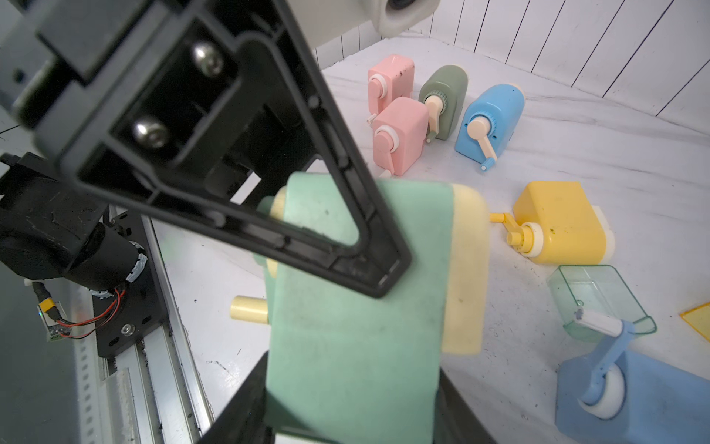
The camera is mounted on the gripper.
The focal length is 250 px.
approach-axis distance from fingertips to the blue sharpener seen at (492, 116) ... 27.5 cm
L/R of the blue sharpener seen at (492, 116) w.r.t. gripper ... right
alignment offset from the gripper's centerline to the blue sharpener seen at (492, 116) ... right 18.3 cm; up 5.9 cm
